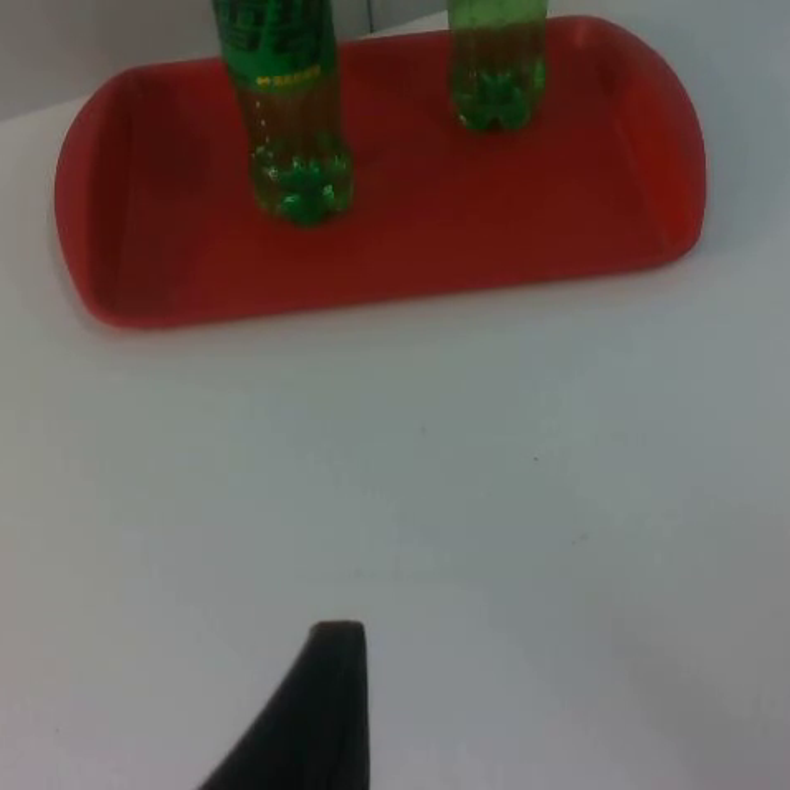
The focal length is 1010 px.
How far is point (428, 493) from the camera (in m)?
0.486
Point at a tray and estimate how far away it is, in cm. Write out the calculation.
Pixel: (404, 237)
Endpoints: (55, 209), (702, 131)
Span in pixels = sqrt((702 - 55)^2 + (209 - 131)^2) = 652 px
True span: about 38.4 cm
Distance from the camera = focal length * true span / span in pixels = 1010 * 38.4 / 652 = 59.5 cm
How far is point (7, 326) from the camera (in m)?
0.578
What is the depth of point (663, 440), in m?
0.498
